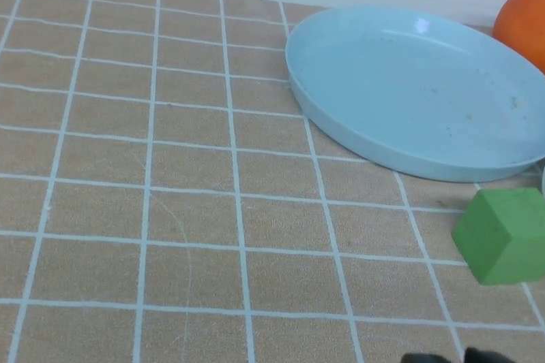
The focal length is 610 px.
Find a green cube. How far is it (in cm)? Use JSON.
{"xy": [509, 235], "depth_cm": 28.6}
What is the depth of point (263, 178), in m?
0.341
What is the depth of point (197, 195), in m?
0.322
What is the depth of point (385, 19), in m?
0.461
